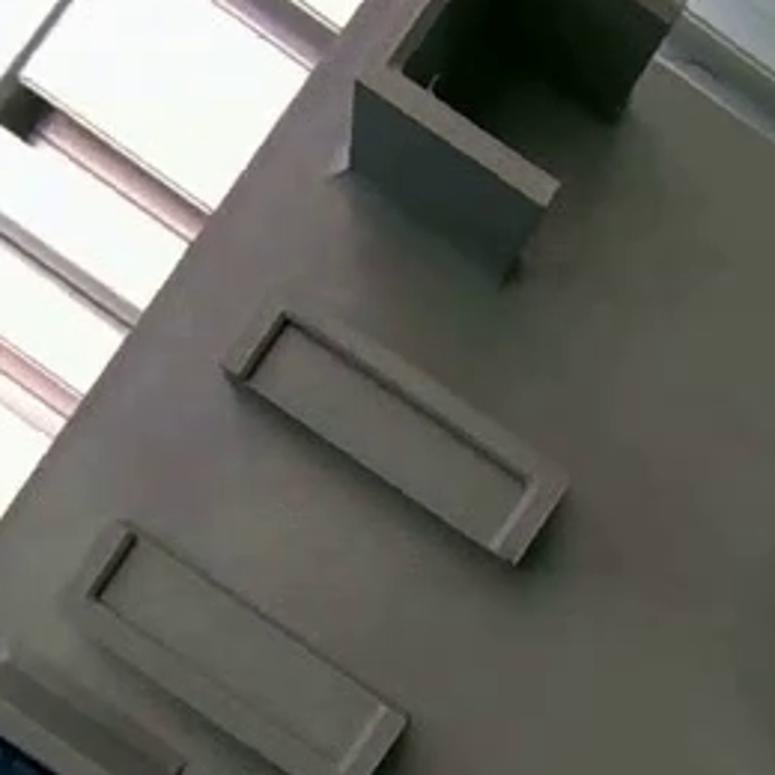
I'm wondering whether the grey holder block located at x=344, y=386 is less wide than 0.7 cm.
no
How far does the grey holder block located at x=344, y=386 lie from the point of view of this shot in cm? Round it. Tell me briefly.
19 cm, roughly.
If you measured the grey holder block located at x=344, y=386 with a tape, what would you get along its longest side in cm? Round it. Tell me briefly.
close to 6 cm
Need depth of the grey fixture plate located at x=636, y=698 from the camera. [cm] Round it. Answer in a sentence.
It's roughly 20 cm from the lens.
